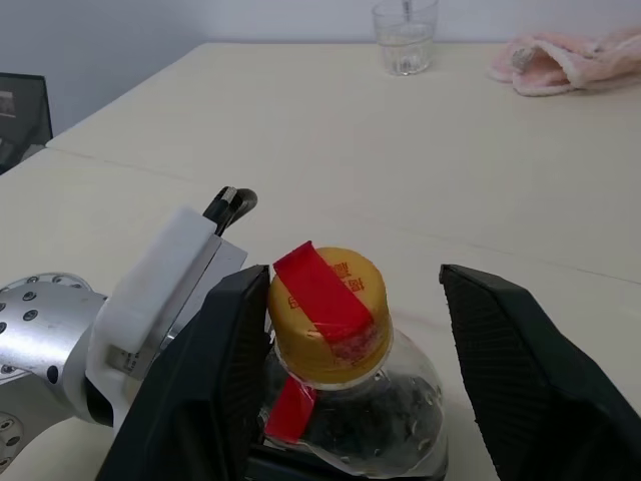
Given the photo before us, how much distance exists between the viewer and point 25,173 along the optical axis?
556mm

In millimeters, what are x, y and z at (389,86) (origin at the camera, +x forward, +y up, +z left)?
(512, 203, -94)

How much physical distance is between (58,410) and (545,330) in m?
0.193

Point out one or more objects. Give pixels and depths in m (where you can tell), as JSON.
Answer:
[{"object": "bottle", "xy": [346, 400]}, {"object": "yellow-red cap", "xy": [328, 305], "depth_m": 0.088}]

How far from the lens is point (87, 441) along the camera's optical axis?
0.260 meters

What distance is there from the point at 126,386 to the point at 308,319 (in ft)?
0.255

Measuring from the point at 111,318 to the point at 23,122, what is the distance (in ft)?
3.040

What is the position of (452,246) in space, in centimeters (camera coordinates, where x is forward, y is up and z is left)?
(30.9, -0.2, -10.6)

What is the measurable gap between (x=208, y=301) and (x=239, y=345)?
12 mm

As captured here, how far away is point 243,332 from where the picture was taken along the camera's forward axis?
2.86 inches

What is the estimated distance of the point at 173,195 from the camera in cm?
44.0

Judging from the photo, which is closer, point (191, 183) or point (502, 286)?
point (502, 286)

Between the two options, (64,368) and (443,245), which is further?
(443,245)

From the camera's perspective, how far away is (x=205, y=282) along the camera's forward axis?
127 mm

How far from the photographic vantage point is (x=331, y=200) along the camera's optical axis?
376mm

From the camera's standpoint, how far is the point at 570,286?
26.5 cm

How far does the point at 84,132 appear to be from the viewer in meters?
0.613

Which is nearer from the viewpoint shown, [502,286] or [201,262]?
[502,286]
